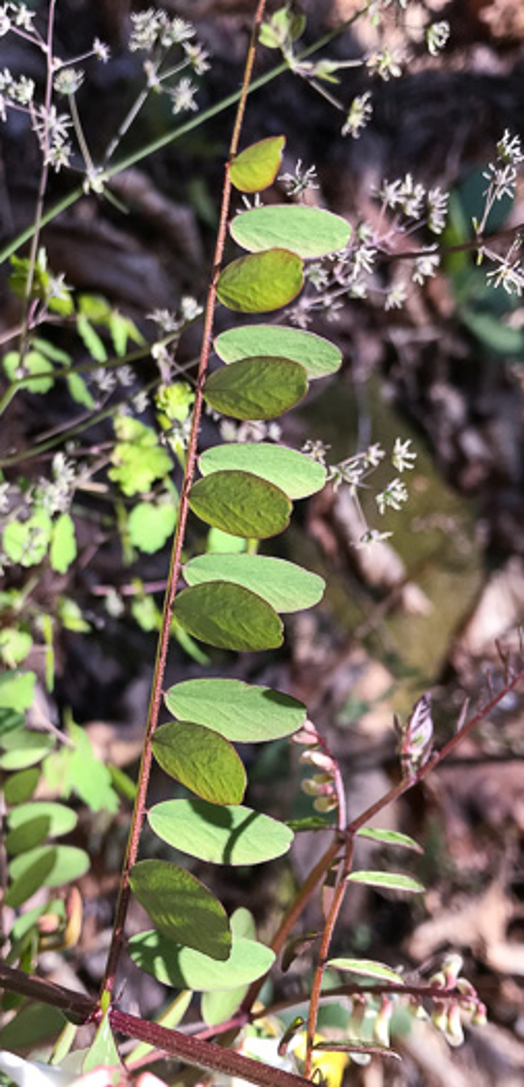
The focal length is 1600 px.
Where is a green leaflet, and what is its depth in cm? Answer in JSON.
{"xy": [199, 963], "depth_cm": 21.9}
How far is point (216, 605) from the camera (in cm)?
20.8
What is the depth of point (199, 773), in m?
0.20
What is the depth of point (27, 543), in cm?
28.0
